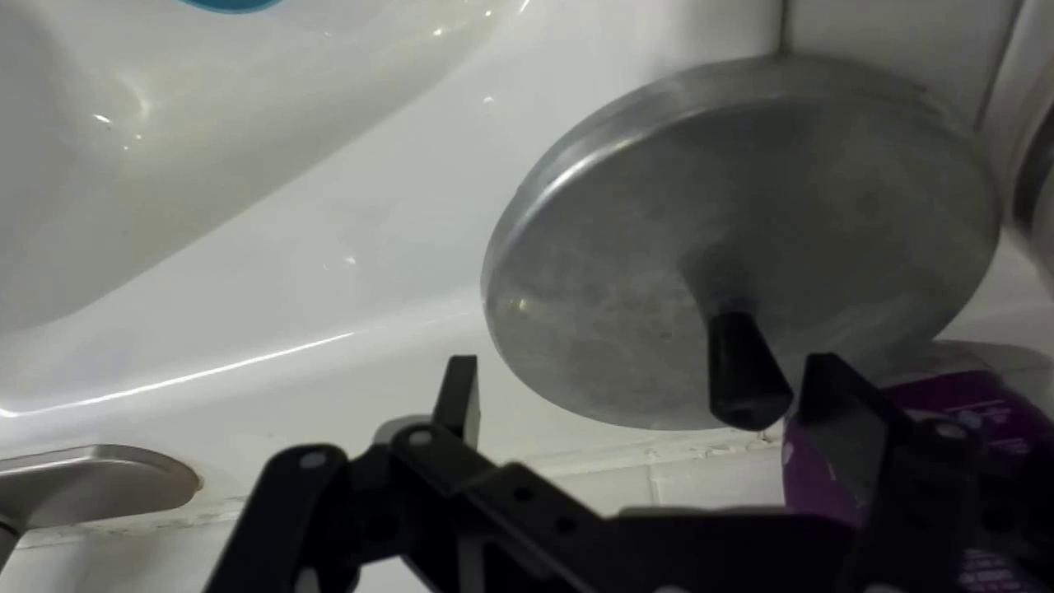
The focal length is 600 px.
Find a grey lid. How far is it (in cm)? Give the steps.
Location: (725, 223)
Edges: (485, 317), (983, 159)
Size in pixels = √((983 − 485)² + (317 − 159)²) = 522 px
Physical size ≈ 14.0 cm
Distance = focal length × physical size ÷ size in pixels = 600 × 14.0 ÷ 522 = 16.1 cm
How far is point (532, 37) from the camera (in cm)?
30.7
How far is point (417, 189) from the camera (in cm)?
27.7
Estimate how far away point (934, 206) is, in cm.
15.9
